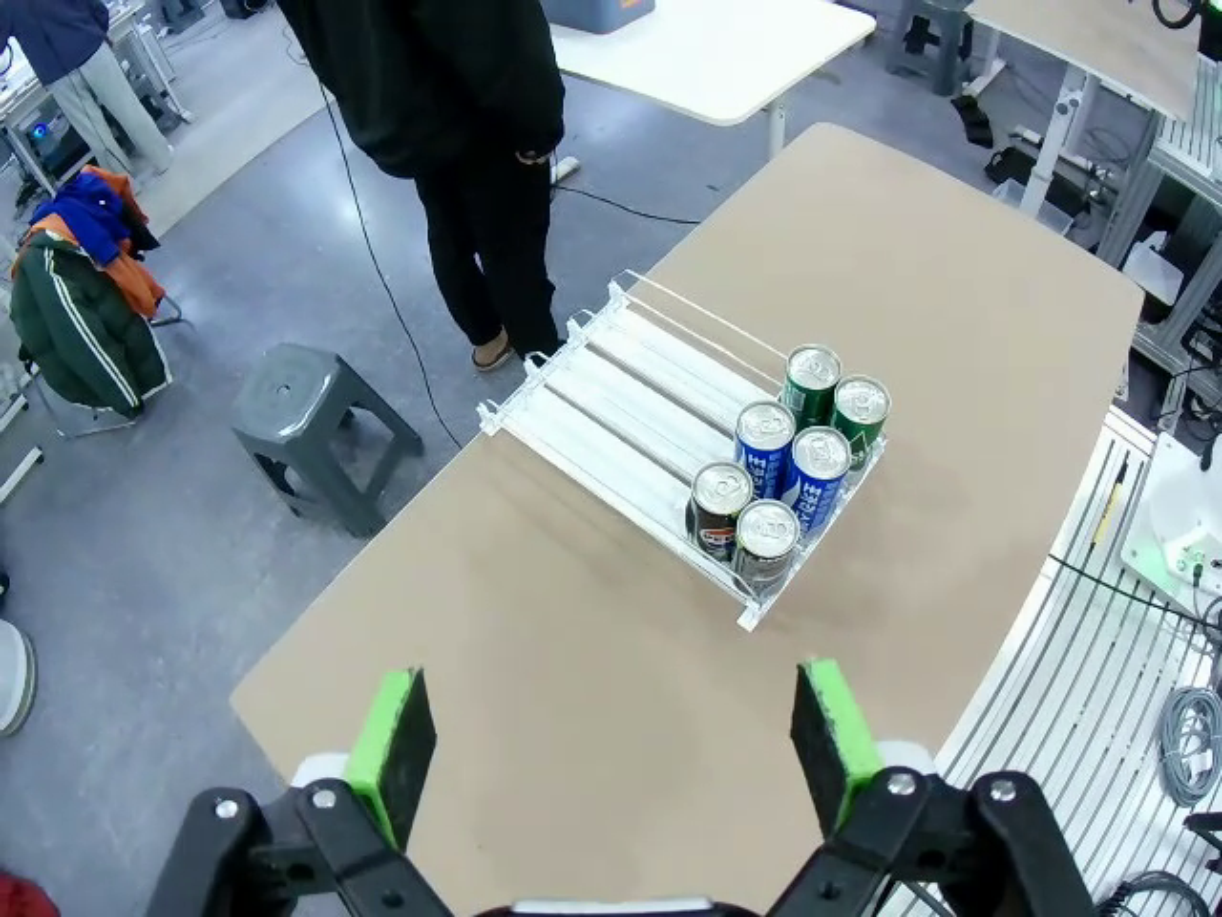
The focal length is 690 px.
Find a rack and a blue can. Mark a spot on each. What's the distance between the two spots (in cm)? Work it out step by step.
Rack: pixel (634, 405), depth ≈ 76.6 cm
Blue can: pixel (766, 421), depth ≈ 58.2 cm
Gap across the image ≈ 11.2 cm
Depth gap = 76.6 − 58.2 = 18.4 cm
Distance = √(gap across the image² + depth gap²) = √(11.2² + 18.4²) = 21.5 cm
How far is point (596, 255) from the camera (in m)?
2.164
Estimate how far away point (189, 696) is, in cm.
154.2
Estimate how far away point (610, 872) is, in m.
0.543
